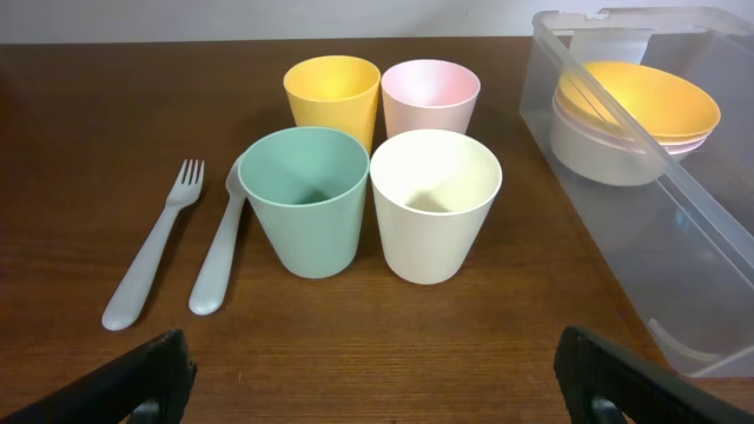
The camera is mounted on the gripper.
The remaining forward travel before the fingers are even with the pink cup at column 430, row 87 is twenty-eight centimetres.
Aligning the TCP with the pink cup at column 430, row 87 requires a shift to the right.
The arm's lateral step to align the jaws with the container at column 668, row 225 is sixteen centimetres right.
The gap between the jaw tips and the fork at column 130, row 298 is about twenty-three centimetres.
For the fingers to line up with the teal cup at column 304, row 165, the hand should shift five centimetres left.
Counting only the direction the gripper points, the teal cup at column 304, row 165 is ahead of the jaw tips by nineteen centimetres.
